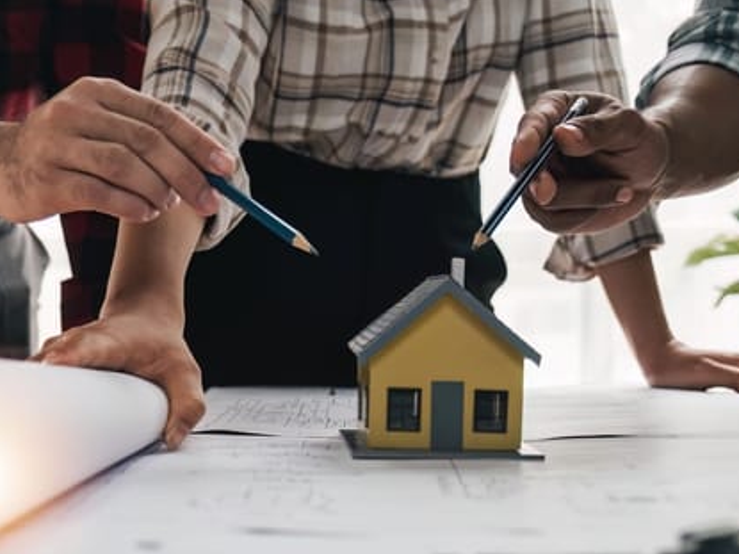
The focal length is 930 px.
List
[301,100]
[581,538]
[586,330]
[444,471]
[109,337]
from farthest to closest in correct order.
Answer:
1. [586,330]
2. [301,100]
3. [109,337]
4. [444,471]
5. [581,538]

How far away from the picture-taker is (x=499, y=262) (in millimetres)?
1168

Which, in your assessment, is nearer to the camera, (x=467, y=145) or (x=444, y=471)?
(x=444, y=471)

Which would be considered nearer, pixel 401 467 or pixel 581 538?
pixel 581 538

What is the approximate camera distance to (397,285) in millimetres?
1098

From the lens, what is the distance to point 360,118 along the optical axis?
1039 millimetres

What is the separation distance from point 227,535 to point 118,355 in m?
0.31

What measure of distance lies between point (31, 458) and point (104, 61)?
2.56 feet

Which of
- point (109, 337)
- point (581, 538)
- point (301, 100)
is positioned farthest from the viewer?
point (301, 100)

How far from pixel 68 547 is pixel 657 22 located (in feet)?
8.42

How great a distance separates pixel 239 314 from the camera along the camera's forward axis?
1.06 metres

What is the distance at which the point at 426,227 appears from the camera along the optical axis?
110 centimetres

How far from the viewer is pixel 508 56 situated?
1.13m

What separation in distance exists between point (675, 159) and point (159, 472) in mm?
631

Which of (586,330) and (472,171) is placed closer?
(472,171)

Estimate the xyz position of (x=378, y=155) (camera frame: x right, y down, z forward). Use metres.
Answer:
(0.01, -0.14, 1.08)

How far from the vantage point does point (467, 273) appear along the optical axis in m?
1.13

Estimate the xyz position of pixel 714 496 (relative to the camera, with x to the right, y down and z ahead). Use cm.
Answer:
(19, 12, 51)

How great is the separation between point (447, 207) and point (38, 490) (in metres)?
0.76

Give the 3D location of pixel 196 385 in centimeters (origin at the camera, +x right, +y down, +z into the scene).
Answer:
(-13, 8, 70)

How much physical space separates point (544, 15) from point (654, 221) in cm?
28

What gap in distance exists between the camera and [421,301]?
24.7 inches

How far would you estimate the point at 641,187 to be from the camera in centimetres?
90
